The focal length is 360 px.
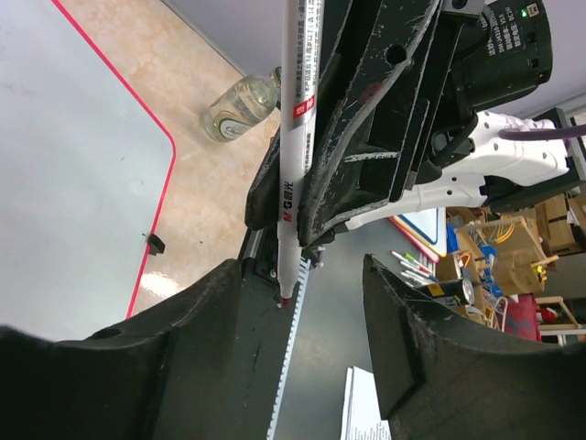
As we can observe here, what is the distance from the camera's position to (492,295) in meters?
2.972

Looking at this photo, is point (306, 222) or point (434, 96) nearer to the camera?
point (306, 222)

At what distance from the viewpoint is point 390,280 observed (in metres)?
0.117

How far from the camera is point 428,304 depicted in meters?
0.093

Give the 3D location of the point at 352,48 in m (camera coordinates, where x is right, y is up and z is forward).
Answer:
(0.022, 0.069, 0.143)

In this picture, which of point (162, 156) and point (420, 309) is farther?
point (162, 156)

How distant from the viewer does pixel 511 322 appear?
3.014m

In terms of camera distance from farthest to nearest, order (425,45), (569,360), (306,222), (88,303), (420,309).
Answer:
(88,303) > (425,45) > (306,222) > (420,309) > (569,360)

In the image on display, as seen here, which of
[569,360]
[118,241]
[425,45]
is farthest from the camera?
[118,241]

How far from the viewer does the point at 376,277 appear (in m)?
0.126

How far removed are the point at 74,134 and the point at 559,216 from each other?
4.476 metres

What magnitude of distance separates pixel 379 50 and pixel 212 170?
0.471m

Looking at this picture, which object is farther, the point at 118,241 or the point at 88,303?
the point at 118,241

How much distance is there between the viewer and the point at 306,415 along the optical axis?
1.893ft

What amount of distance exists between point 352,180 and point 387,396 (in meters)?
0.090

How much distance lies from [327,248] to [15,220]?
0.524 m

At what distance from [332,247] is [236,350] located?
0.298 m

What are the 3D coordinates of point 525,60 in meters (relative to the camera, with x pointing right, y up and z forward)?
(0.130, 0.091, 0.202)

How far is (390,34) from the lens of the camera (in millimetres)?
136

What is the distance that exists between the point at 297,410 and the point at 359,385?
156 millimetres

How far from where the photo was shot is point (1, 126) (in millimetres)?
271

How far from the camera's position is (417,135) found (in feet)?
0.527

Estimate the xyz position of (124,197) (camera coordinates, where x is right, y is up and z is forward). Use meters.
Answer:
(-0.198, 0.026, 0.405)
